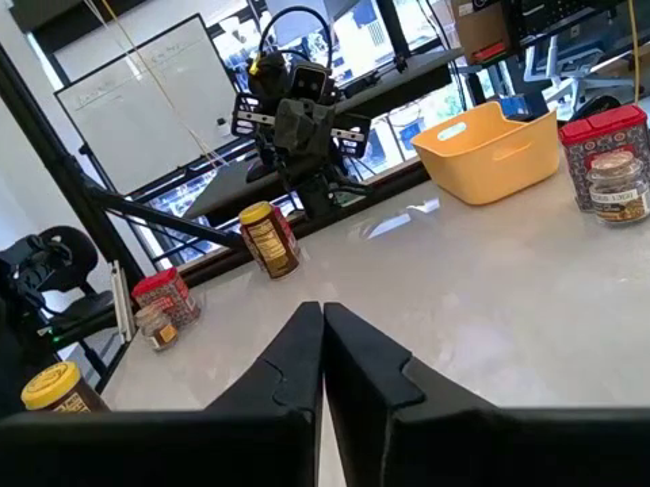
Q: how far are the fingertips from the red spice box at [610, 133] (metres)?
My estimate: 0.420 meters.
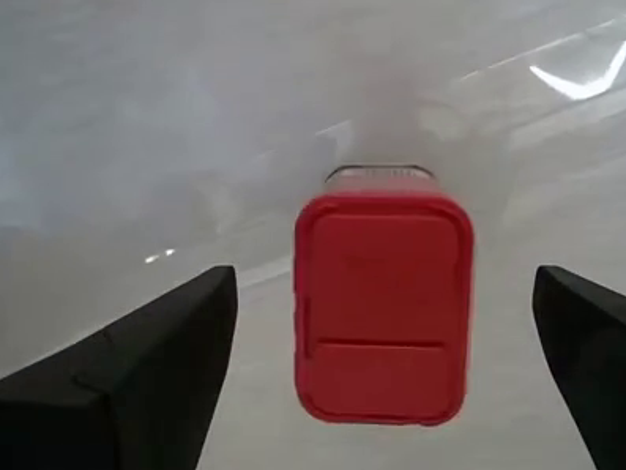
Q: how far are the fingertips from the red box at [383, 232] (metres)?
My estimate: 0.021 meters.
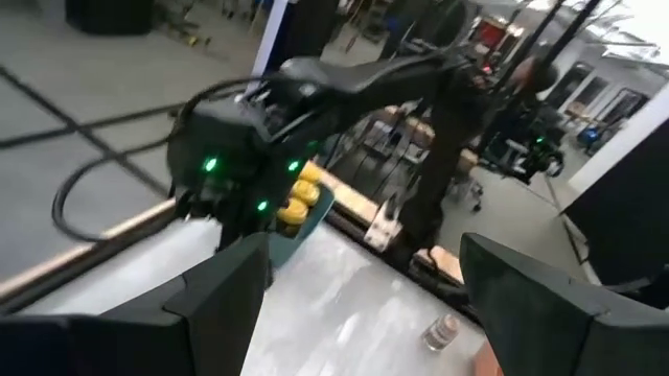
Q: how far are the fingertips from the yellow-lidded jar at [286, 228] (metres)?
My estimate: 0.444 meters.
